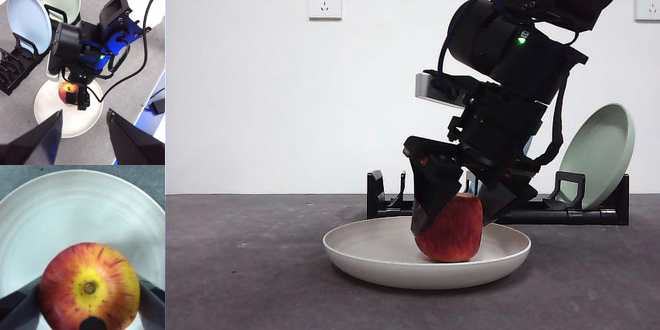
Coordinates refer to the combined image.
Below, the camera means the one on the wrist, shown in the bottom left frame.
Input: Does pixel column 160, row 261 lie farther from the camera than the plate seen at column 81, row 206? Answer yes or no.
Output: No.
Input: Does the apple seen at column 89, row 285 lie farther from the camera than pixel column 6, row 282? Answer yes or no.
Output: No.
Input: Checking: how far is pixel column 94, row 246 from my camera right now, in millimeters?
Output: Approx. 94 mm.
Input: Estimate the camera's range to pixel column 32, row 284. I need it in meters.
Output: Approx. 0.107 m.
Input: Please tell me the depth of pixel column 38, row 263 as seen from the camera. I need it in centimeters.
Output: Approx. 16.5 cm.
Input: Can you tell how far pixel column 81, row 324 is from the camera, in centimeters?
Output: Approx. 6.6 cm.
